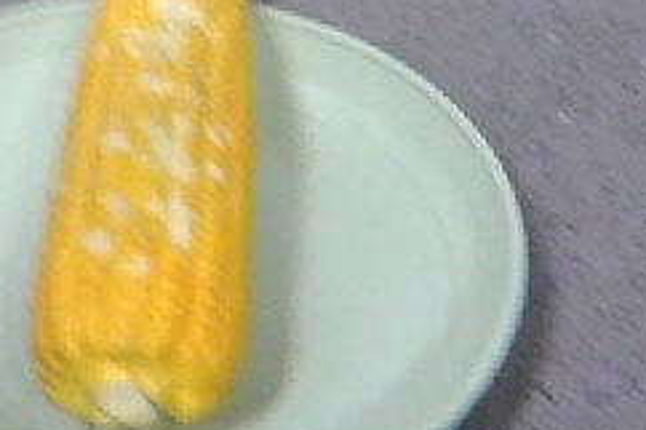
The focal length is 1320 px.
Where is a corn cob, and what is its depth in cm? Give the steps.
Pixel: (150, 233)
Opposite edges: (61, 158), (253, 170)
Span in the image = sqrt((253 - 61)**2 + (170 - 158)**2) = 192 px
Actual span ~ 4.5 cm
Distance from the camera = focal length * actual span / span in the image = 1320 * 4.5 / 192 = 30.9 cm
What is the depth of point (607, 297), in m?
0.339
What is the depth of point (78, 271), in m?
0.291
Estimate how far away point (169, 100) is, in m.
0.317
